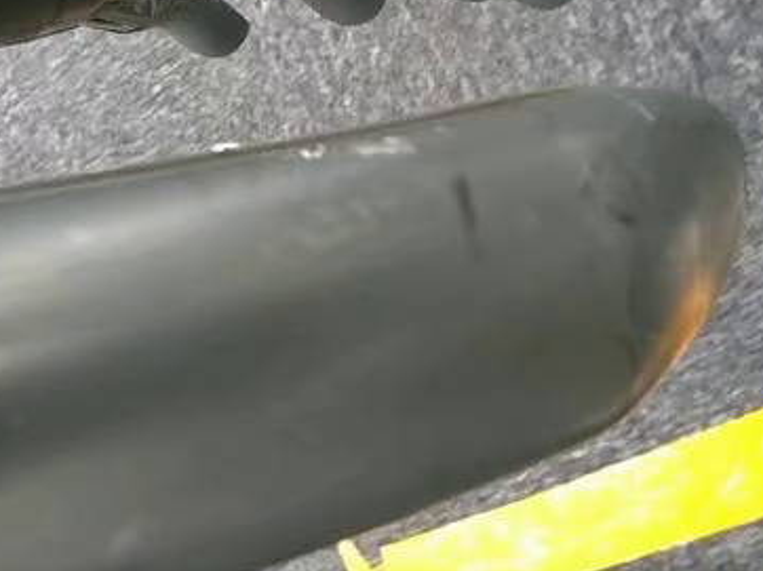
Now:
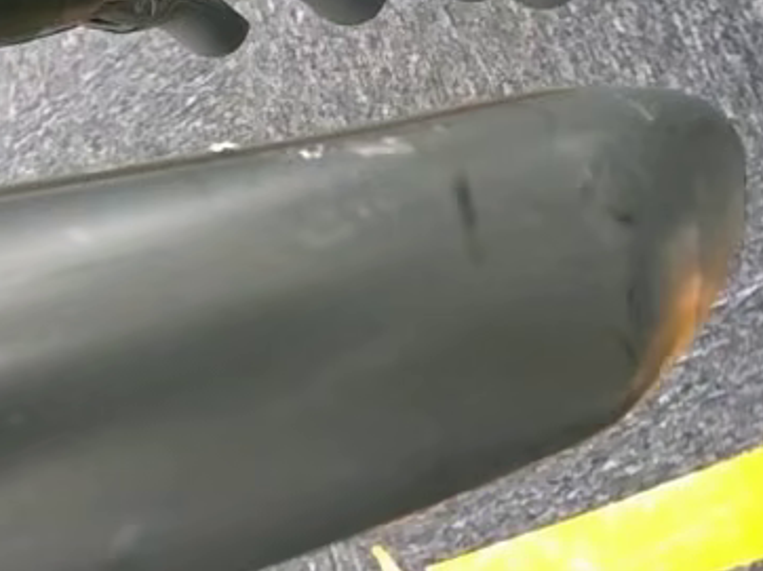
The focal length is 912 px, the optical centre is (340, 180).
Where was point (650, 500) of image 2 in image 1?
[595, 482]
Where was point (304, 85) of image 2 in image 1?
[268, 75]
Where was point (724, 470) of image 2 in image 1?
[664, 454]
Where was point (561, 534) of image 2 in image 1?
[511, 515]
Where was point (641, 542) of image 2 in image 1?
[586, 523]
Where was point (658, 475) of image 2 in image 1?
[603, 458]
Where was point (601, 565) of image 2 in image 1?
[548, 545]
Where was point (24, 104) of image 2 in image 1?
out of view
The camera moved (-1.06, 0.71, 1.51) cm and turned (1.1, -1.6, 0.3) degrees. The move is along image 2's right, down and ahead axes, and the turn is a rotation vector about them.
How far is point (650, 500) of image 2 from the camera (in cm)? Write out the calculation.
In image 1: (595, 482)
Lens distortion: small
Without the rotation = (595, 482) rotated by (-1.1, 1.6, -0.3) degrees = (626, 503)
Shift in x = 626 - 650 = -24 px
Pixels from centre = 626 - 340 = 286 px
Depth = (focal length · move right - pixels from centre · move ahead) / shift = (912 · (-1.06) - 286 · 1.51) / (-24) = (-966.72 - 431.86) / (-24) = -1398.58 / (-24) = 58.3 cm
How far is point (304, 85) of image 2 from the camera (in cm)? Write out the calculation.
In image 1: (268, 75)
Lens distortion: small
Without the rotation = (268, 75) rotated by (-1.1, 1.6, -0.3) degrees = (293, 93)
Shift in x = 293 - 304 = -11 px
Pixels from centre = 293 - 340 = -47 px
Depth = (focal length · move right - pixels from centre · move ahead) / shift = (912 · (-1.06) - (-47) · 1.51) / (-11) = (-966.72 - (-70.97)) / (-11) = -895.75 / (-11) = 81.4 cm
